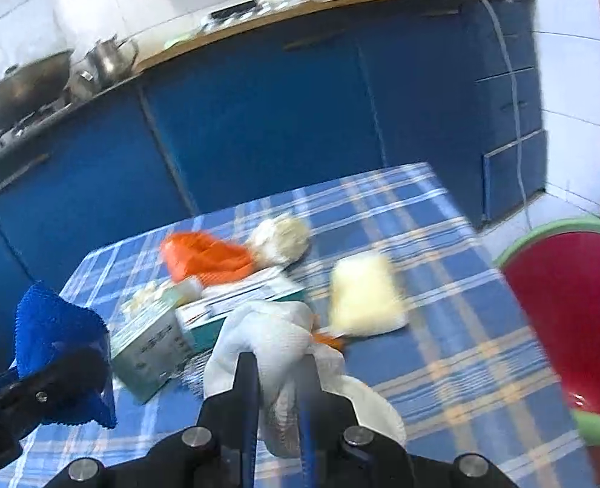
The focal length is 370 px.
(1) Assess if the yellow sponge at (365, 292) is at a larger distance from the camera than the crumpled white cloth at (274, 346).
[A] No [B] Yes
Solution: B
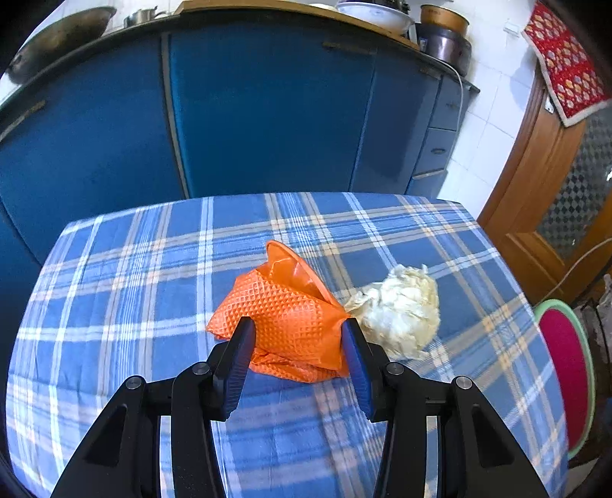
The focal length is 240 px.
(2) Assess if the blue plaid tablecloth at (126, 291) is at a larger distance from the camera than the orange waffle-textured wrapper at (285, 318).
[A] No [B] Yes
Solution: B
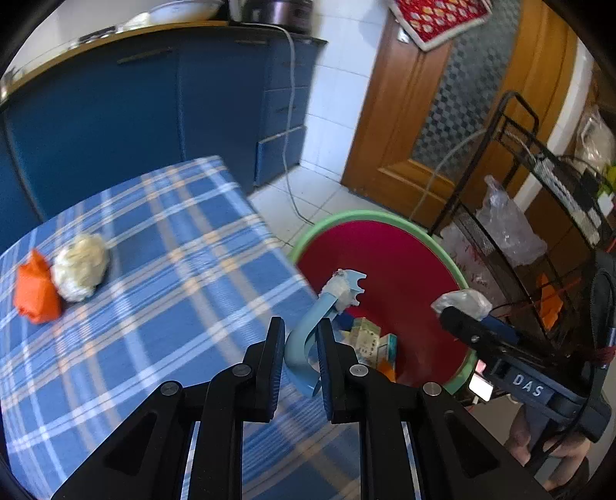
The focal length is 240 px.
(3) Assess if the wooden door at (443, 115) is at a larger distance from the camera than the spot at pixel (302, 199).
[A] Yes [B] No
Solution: B
